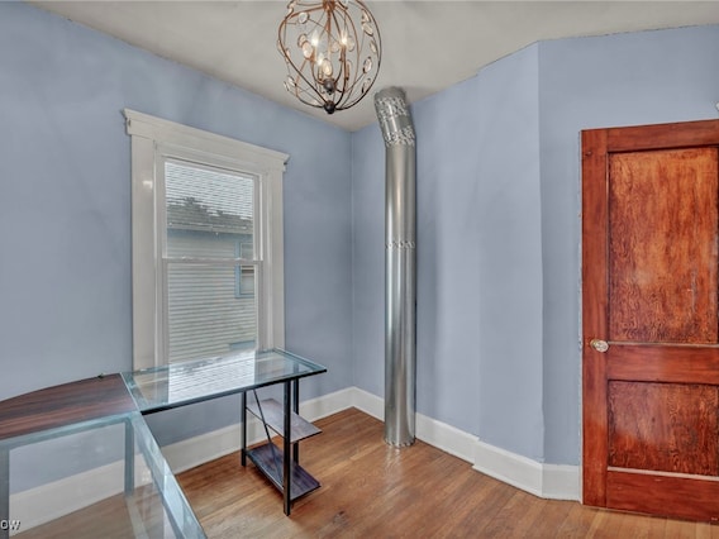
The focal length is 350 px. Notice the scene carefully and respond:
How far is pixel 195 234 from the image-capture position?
2502 mm

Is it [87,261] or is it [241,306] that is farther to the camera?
[241,306]

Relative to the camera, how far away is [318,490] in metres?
2.20

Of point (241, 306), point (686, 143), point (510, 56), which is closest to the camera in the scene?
point (686, 143)

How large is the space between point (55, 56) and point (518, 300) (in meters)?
3.03

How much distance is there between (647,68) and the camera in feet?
6.80

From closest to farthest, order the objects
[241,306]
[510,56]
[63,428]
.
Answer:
[63,428], [510,56], [241,306]

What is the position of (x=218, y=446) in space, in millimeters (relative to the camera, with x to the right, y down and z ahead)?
(-1018, 1272, 2530)

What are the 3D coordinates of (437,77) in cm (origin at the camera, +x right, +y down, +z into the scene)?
(57, -140, 258)

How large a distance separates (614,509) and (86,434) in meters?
2.72

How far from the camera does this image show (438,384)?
281 cm

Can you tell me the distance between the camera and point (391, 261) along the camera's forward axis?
9.14ft

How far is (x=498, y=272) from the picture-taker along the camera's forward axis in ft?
7.80

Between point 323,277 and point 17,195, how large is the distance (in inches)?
82.3

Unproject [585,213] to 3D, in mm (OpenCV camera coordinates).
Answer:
(1327, -331, 2096)

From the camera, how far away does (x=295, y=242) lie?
3.04m

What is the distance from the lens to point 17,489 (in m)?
1.08

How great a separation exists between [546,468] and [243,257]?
8.20ft

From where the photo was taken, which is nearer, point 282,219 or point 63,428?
point 63,428

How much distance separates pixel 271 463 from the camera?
7.55ft

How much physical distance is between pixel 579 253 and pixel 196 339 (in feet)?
8.42

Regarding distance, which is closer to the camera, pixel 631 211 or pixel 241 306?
pixel 631 211

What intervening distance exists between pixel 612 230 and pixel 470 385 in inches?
53.7
